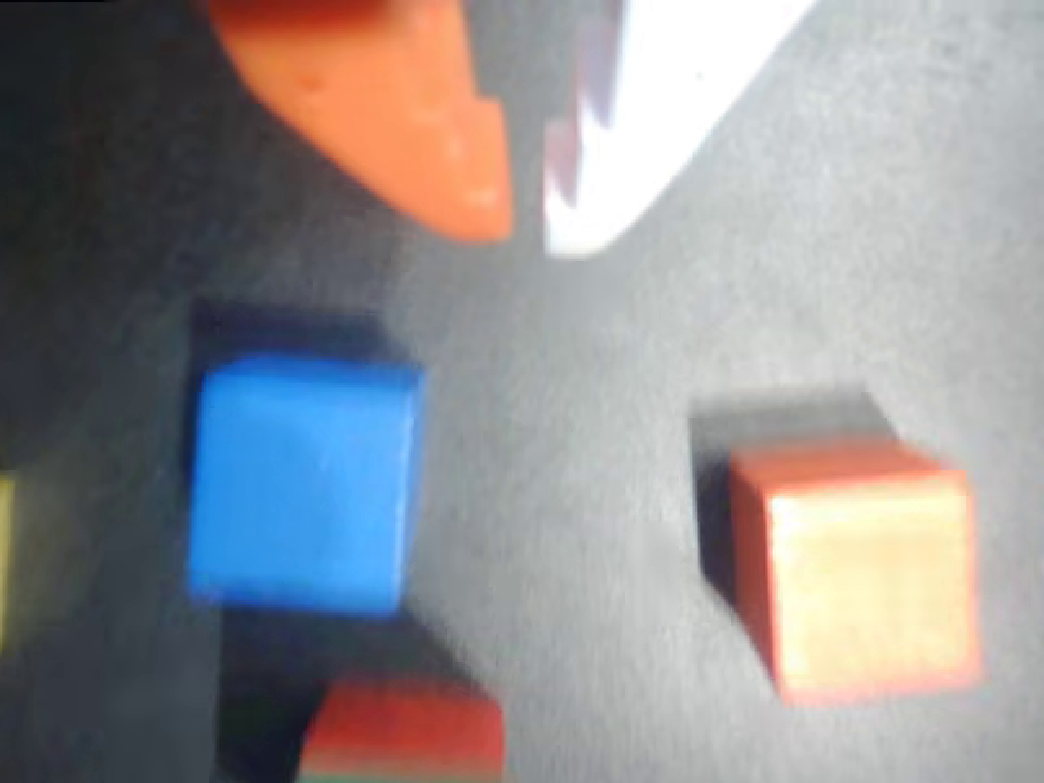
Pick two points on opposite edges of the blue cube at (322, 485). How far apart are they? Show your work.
Real size ≈ 2.9 cm
Edges: (194, 474), (414, 493)
Size in the image = sqrt((414 - 194)^2 + (493 - 474)^2) = 221 px
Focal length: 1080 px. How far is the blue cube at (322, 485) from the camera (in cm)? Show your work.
Distance from the camera = focal length * real size / size in the image = 1080 * 2.9 / 221 = 14.2 cm
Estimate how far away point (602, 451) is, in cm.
16.7
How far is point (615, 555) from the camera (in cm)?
17.0
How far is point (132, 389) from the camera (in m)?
0.156
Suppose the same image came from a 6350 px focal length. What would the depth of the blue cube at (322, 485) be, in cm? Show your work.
Distance from the camera = focal length * real size / size in the image = 6350 * 2.9 / 221 = 83.3 cm
